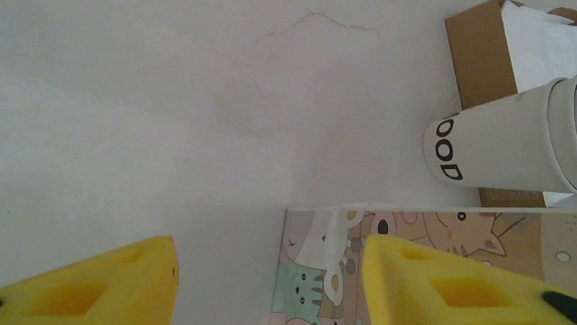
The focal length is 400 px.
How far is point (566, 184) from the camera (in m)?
0.266
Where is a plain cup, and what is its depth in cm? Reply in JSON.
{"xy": [495, 144], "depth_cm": 30.1}
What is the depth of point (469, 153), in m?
0.321
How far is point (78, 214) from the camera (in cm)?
20.8
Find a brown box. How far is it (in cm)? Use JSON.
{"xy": [476, 30], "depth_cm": 39.1}
